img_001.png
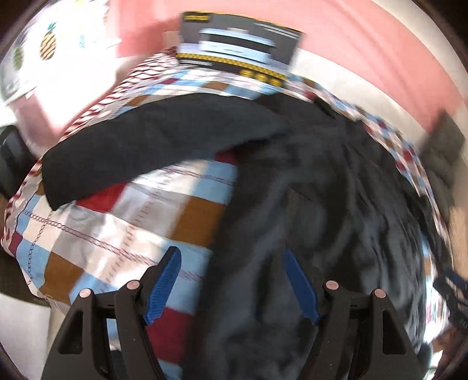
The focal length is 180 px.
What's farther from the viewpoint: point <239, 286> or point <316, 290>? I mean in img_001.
point <239, 286>
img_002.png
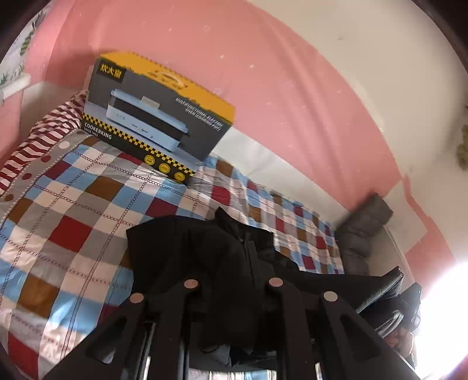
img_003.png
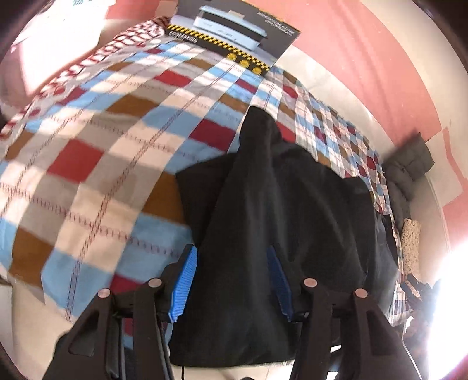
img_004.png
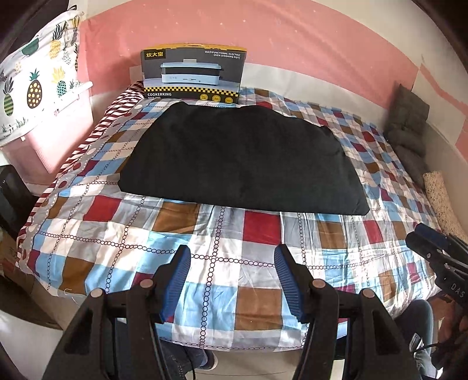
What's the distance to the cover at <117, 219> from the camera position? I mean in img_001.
19.1 centimeters
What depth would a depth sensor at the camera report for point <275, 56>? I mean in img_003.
45.8 centimeters
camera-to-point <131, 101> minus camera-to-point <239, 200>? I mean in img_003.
7.5 centimeters
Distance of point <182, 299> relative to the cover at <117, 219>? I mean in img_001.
12.4 centimeters
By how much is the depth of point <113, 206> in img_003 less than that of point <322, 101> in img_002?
38.2 centimeters
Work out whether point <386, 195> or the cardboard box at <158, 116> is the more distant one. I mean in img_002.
point <386, 195>
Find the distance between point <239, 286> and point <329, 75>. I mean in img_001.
88.3 centimeters
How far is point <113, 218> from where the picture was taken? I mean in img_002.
33.3 centimeters
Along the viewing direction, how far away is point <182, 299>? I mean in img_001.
16.0 centimeters
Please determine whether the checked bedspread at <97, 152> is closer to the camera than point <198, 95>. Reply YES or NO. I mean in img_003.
YES
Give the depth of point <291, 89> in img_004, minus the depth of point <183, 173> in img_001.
52.8 centimeters
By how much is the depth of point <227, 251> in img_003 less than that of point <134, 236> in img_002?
17.1 centimeters
